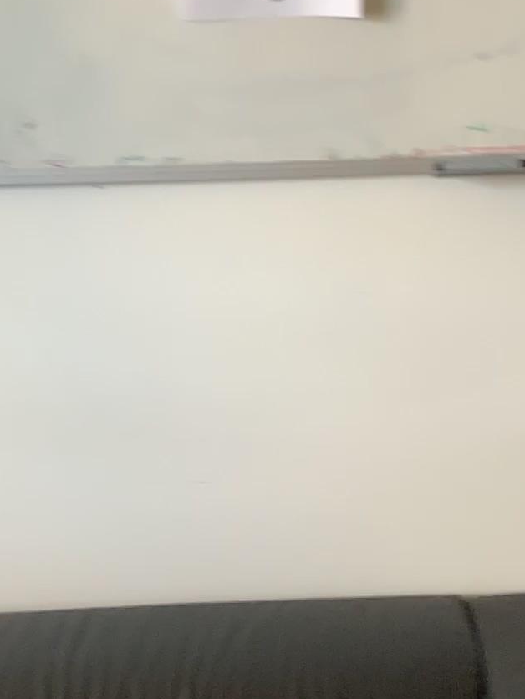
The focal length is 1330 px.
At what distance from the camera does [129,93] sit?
1.59 m

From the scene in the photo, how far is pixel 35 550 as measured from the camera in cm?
183

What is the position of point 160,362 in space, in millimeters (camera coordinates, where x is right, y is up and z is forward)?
(-131, -17, 1719)

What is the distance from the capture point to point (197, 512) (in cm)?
180

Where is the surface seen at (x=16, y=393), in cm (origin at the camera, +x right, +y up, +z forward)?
(-32, -6, 174)

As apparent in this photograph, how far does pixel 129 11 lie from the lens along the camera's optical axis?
155cm

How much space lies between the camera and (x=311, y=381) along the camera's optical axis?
1720mm

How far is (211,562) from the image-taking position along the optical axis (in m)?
1.83

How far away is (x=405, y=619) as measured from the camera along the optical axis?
70.8 inches

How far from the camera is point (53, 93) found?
5.22 feet

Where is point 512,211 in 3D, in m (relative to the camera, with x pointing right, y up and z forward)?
(0.30, 0.17, 1.63)

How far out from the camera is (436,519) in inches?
70.2
